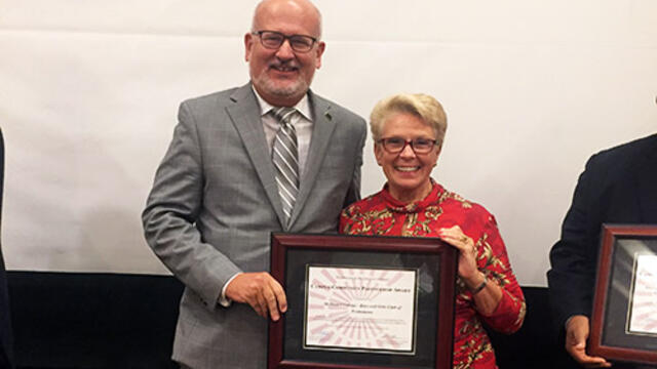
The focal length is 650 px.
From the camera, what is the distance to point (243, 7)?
2.32 meters

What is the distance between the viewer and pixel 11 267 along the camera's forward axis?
2.48m

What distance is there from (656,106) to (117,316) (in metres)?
2.07

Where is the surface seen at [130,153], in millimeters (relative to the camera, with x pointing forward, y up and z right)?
(2400, 115, -726)

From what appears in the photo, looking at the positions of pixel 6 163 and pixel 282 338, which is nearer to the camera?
pixel 282 338

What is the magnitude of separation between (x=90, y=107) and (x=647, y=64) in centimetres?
198

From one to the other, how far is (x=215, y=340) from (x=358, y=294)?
1.48ft

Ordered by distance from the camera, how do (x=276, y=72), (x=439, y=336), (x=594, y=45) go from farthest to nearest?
(x=594, y=45), (x=276, y=72), (x=439, y=336)

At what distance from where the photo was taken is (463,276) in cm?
150

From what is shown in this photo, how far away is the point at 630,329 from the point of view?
1425 millimetres

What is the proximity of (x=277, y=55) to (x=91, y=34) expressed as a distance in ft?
3.33

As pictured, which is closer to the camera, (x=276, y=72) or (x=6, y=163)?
(x=276, y=72)

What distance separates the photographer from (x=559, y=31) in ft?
7.41

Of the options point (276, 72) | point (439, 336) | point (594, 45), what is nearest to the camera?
point (439, 336)

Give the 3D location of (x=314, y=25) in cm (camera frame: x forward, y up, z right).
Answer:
(171, 42, -4)

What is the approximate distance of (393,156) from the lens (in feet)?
5.43

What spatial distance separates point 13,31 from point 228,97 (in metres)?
1.14

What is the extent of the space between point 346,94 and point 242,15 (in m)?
0.46

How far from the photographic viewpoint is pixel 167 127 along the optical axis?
2385 mm

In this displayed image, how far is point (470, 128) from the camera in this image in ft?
7.57

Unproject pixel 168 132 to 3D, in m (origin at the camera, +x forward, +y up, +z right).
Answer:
(2.39, 0.19, -0.58)

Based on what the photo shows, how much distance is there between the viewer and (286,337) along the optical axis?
4.81 feet

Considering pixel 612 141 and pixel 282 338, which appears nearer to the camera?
pixel 282 338
